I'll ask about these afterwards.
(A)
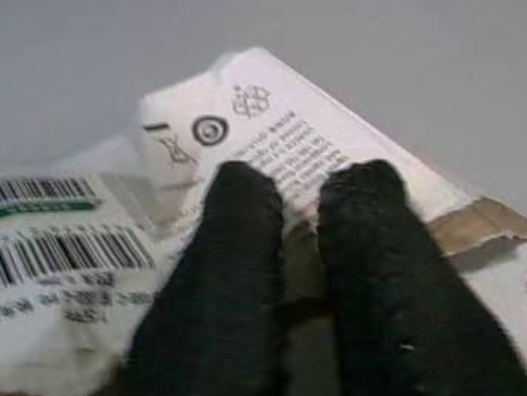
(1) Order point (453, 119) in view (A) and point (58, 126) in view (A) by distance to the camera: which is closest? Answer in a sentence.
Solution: That's point (453, 119) in view (A).
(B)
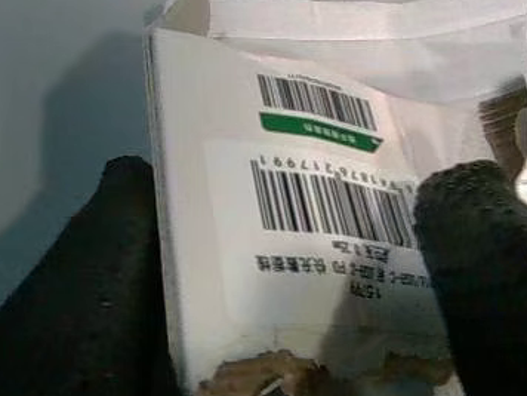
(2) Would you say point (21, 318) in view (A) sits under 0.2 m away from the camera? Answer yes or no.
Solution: Yes
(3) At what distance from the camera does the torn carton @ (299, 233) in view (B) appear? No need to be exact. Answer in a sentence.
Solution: It's roughly 0.09 m from the lens.
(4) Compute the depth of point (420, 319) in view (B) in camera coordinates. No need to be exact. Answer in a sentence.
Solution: Its depth is about 0.09 m.
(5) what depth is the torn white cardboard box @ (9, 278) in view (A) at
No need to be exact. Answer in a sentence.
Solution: The depth is 0.10 m.
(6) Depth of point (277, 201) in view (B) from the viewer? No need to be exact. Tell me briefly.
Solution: 0.09 m, roughly.
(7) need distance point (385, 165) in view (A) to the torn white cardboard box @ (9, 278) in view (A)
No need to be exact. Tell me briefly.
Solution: 0.07 m or so.
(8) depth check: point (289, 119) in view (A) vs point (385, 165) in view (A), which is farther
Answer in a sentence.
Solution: Point (289, 119) in view (A) is further.
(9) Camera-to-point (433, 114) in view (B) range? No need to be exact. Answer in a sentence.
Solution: I'd say 0.13 m.
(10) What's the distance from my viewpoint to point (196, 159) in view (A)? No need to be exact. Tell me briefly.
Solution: Depth: 0.14 m.
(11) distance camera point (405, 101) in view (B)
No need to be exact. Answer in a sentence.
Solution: The depth is 0.13 m.
